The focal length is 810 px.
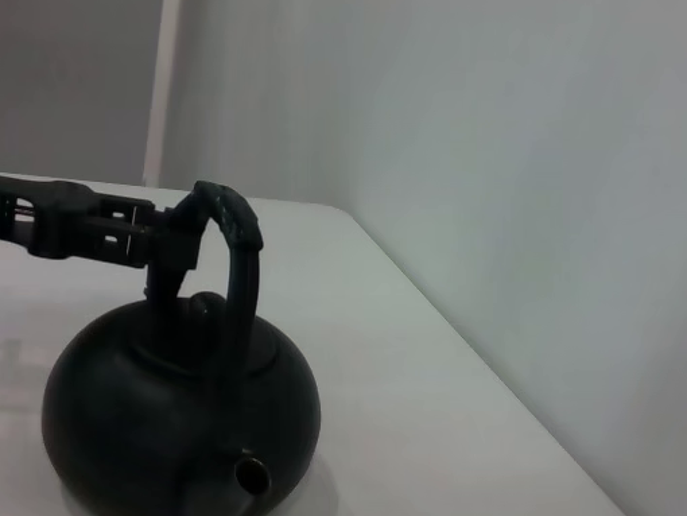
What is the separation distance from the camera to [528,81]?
0.561 meters

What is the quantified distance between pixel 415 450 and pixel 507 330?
0.144 meters

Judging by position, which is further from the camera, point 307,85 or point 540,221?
point 307,85

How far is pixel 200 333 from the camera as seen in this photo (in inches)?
14.01

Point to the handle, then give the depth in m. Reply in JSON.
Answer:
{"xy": [240, 262], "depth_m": 0.326}

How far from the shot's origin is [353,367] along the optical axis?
21.89 inches

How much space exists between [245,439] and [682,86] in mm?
296

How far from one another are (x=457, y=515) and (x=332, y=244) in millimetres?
355

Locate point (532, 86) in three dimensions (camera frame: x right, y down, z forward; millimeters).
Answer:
(130, -117, 557)

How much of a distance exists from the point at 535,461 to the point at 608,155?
192 millimetres

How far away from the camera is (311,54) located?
921mm

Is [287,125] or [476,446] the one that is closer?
[476,446]

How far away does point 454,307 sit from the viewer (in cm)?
65.3

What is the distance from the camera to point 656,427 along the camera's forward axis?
457 mm

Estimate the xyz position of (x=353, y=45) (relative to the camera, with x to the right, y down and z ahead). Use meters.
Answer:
(0.010, -0.214, 0.823)

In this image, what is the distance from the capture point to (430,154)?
686 millimetres

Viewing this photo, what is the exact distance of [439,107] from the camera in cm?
67.0

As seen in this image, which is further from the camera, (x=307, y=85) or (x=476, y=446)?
(x=307, y=85)
